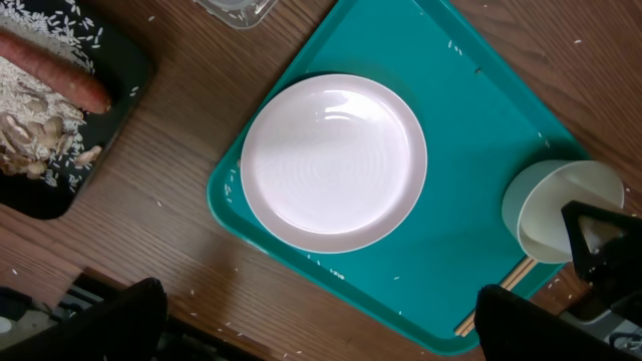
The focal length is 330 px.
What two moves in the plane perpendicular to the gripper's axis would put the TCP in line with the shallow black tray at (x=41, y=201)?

27.2 cm left, 8.2 cm down.

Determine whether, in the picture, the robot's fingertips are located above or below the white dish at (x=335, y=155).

Below.

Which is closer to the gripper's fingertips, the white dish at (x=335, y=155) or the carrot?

The white dish.

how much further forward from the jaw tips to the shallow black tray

20.1 cm.

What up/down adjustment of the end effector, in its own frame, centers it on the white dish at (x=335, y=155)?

5.2 cm down.

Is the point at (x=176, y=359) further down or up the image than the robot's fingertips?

Down.

